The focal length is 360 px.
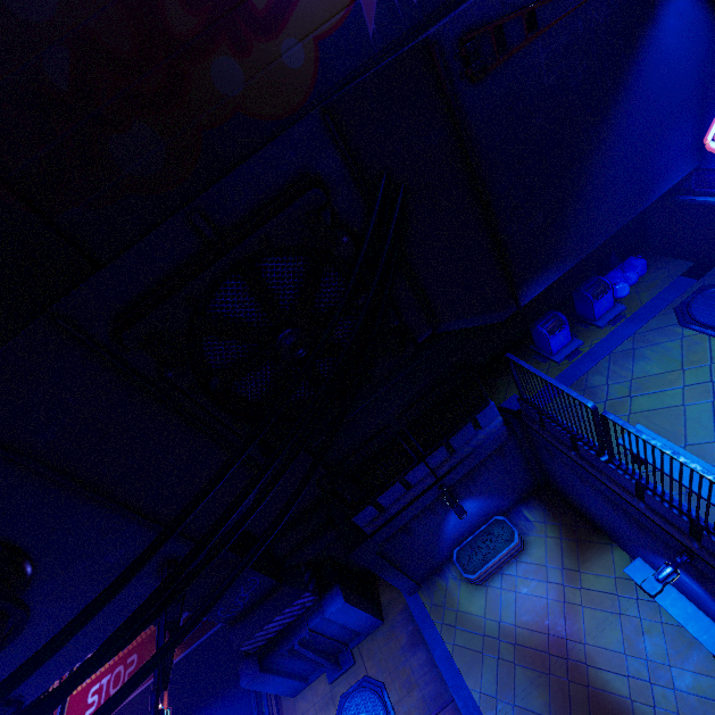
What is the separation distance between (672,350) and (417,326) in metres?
6.85

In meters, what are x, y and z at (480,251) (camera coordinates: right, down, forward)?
(2.54, -2.19, 7.50)

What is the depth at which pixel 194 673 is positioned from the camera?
15.3 m

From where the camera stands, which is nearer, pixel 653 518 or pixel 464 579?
pixel 653 518

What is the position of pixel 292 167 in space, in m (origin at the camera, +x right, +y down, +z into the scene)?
(-1.17, -3.44, 6.55)

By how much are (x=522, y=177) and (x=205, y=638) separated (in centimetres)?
2071

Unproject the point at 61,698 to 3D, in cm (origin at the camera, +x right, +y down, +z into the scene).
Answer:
(-289, 333, 359)

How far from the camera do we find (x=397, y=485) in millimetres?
10069

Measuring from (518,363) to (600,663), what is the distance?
8.30 m

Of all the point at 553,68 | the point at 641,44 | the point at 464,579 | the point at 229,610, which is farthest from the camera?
the point at 464,579

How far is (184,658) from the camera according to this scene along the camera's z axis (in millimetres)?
15944

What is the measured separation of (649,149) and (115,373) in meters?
11.8

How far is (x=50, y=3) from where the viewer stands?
5.29 metres

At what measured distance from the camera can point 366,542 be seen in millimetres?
10352

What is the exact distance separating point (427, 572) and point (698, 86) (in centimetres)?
1483

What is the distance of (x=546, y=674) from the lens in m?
9.86

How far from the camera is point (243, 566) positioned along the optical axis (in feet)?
17.0

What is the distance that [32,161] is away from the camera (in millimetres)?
5957

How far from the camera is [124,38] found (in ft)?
18.8

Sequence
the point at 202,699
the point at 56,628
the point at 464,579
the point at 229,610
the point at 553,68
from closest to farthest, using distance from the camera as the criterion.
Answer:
the point at 553,68
the point at 56,628
the point at 229,610
the point at 464,579
the point at 202,699

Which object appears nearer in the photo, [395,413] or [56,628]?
[56,628]

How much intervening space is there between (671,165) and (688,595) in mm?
10046

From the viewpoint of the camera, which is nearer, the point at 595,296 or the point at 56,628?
the point at 56,628
